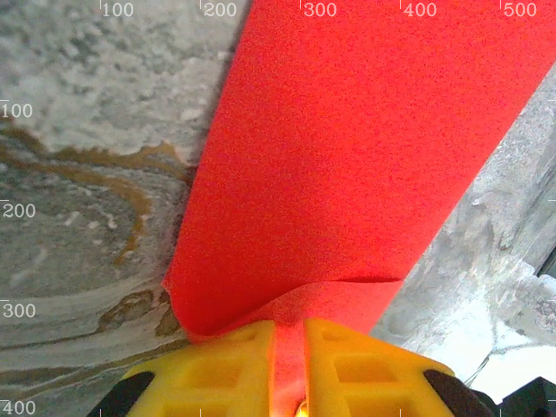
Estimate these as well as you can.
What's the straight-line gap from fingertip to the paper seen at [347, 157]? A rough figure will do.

5cm

